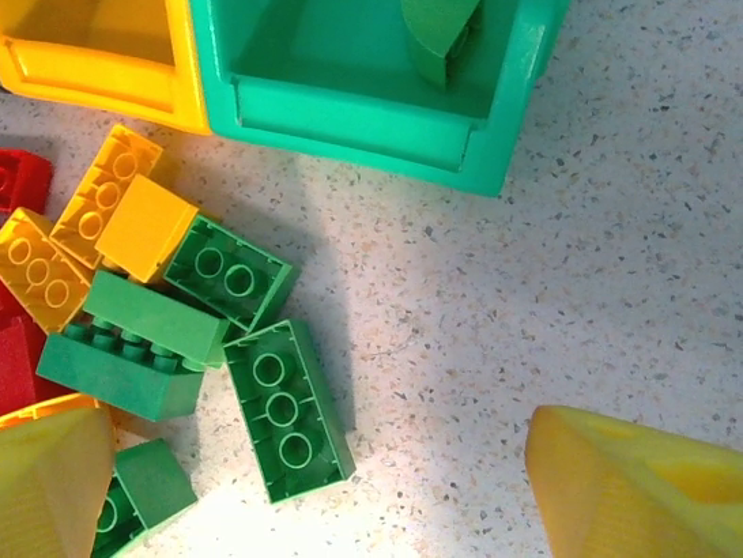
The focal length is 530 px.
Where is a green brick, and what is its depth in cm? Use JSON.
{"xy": [287, 410], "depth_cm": 21.2}
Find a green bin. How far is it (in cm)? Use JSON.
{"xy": [335, 129], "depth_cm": 20.3}
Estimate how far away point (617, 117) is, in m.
0.211
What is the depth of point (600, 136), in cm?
21.2
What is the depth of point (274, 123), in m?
0.212
